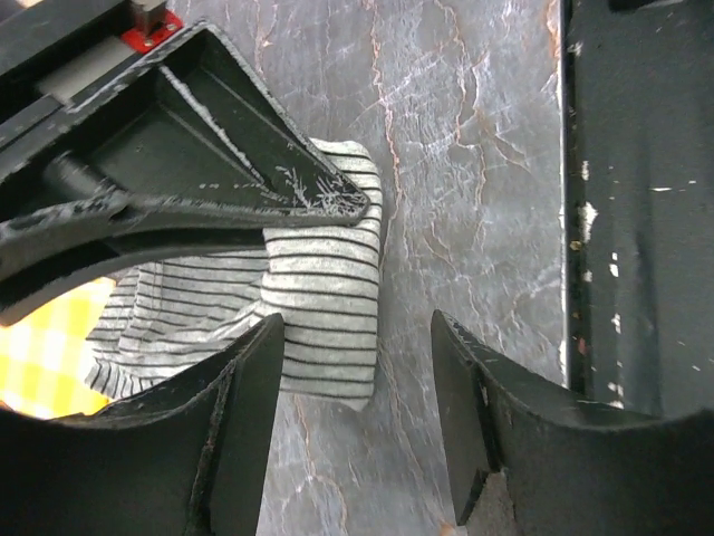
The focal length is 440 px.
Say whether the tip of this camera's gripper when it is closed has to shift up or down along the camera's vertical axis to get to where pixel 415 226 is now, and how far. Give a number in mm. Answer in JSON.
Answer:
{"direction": "up", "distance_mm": 36}

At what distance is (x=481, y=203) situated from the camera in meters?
0.17

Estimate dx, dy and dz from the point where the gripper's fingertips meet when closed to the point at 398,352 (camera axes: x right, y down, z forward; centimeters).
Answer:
(1.6, 1.4, 2.5)

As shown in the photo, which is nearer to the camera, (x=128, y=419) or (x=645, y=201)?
(x=128, y=419)

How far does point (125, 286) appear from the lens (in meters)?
0.23

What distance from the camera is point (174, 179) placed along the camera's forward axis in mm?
130

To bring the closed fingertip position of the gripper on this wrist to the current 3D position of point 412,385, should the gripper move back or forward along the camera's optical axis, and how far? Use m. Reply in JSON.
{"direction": "forward", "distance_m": 0.020}

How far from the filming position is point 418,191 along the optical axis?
0.590ft

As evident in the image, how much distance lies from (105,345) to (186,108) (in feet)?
0.49

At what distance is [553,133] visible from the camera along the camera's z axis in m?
0.15

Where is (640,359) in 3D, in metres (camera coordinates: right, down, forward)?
(0.084, 0.027, 0.131)

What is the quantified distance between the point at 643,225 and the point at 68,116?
6.54 inches

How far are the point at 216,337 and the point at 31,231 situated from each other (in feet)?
0.32

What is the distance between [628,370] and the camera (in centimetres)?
13.3

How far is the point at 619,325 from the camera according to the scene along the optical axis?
136 mm

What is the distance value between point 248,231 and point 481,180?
0.296 ft

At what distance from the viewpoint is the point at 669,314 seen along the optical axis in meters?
0.13

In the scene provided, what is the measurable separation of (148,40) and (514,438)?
5.73 inches

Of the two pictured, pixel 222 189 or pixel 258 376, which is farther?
pixel 222 189

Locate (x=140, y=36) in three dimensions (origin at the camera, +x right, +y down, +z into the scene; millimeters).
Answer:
(-68, -71, 131)

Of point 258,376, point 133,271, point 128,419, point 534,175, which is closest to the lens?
point 128,419

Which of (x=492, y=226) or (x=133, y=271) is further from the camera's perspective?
(x=133, y=271)

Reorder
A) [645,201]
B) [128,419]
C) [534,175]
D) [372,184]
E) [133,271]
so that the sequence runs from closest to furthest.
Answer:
[128,419] < [645,201] < [534,175] < [372,184] < [133,271]

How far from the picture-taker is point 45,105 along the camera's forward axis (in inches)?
4.24

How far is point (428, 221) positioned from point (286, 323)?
0.225ft

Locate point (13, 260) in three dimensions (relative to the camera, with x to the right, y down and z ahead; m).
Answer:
(-0.087, -0.002, 0.108)

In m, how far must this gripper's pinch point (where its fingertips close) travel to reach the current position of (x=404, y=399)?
0.04
